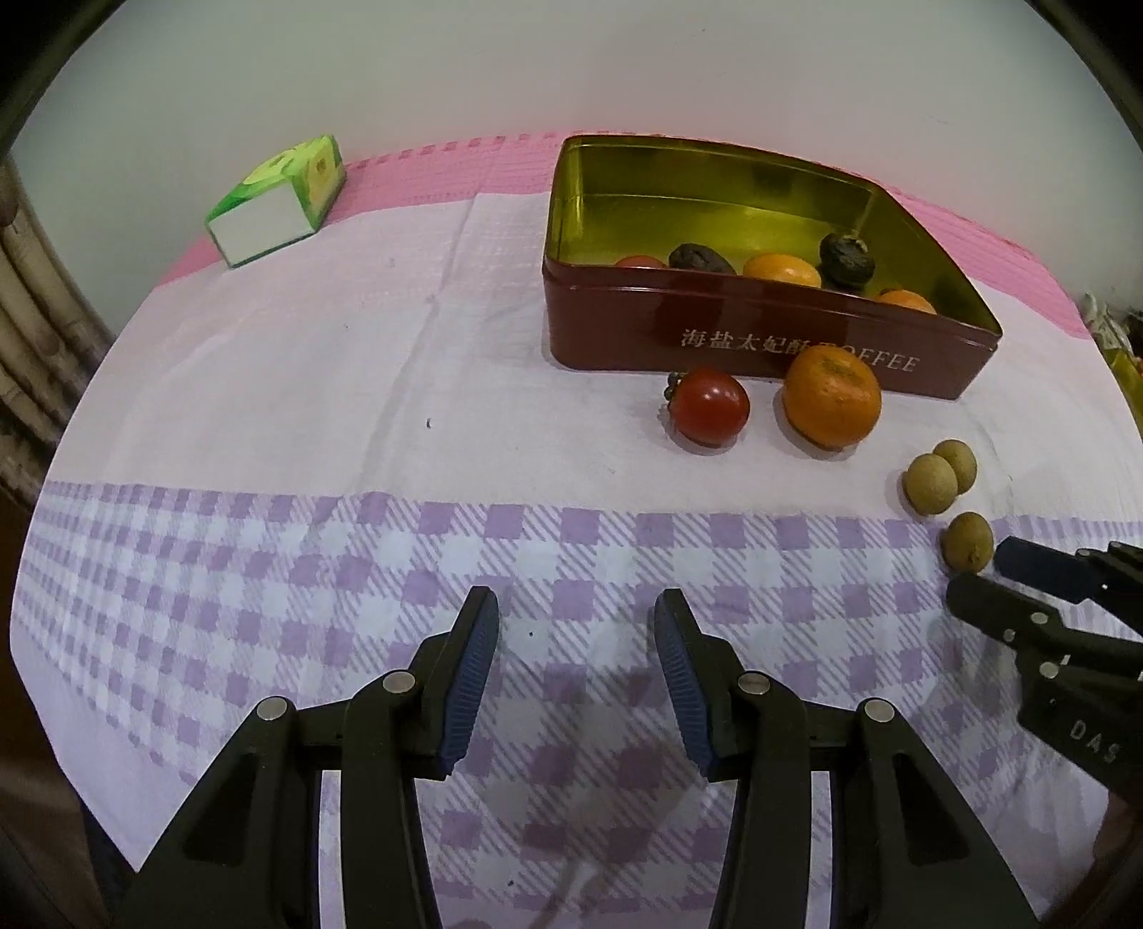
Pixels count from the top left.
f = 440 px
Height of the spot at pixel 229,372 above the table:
0 in
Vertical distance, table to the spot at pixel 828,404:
1 in
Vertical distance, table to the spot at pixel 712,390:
1 in
